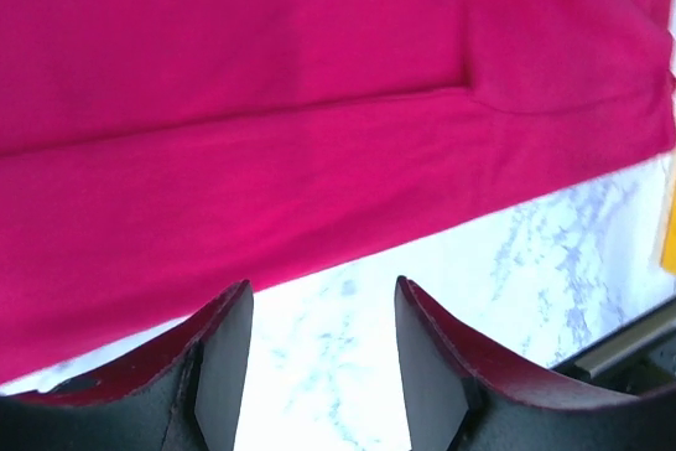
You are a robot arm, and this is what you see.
In the direction the gripper is pointing, how far off is the red cloth at pixel (x=172, y=115)?
A. 35 inches B. 8 inches C. 17 inches D. 4 inches
D
Should the TCP slide left or right to align with the red cloth at pixel (x=172, y=115)?
A. left B. right
A
